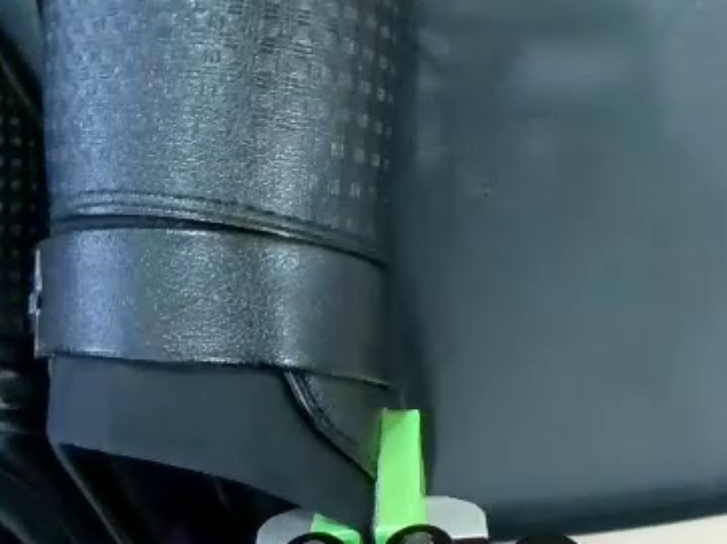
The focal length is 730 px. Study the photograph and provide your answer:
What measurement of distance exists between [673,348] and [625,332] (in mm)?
18

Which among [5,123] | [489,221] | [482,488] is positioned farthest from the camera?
[482,488]

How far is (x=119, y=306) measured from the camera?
0.11 metres

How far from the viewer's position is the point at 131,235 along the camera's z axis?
11.4 centimetres

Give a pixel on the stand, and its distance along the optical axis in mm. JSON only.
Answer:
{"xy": [607, 167], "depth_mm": 200}

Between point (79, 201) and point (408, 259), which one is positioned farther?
point (408, 259)

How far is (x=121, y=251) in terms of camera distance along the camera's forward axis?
0.376ft

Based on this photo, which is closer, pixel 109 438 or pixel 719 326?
pixel 109 438

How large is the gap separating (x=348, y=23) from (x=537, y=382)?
5.65 inches

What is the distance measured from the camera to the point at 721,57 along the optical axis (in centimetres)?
18.2

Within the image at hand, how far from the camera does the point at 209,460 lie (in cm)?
11.5

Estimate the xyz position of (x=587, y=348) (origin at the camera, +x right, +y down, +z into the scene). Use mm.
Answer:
(70, 24, 222)

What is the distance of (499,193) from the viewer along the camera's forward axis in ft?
0.68

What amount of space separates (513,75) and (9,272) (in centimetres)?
14.6

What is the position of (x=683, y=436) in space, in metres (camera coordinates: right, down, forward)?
(0.110, 0.057, 0.230)

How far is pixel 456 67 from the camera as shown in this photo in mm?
194

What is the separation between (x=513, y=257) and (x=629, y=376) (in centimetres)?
5.7

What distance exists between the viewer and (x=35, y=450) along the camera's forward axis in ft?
0.56
